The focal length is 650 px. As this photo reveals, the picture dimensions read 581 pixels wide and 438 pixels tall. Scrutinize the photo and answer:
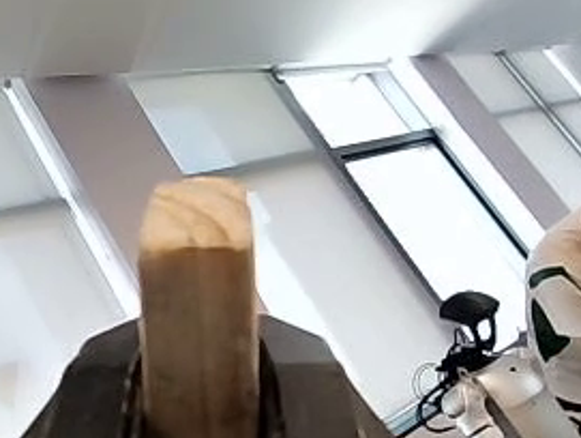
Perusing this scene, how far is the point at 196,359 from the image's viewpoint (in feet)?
0.234

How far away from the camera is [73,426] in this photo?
0.068 meters

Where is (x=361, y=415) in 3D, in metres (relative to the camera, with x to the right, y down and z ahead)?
(0.008, 0.023, 0.074)

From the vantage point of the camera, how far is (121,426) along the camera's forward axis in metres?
0.067

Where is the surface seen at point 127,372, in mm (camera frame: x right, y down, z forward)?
(-20, 19, 76)

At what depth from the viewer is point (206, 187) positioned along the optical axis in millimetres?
82

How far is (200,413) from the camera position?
2.81 inches

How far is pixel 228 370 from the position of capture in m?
0.072

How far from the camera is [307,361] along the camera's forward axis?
80 mm

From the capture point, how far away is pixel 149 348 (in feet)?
0.233

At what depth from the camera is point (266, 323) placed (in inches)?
3.42

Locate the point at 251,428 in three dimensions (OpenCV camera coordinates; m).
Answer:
(-0.004, 0.024, 0.073)
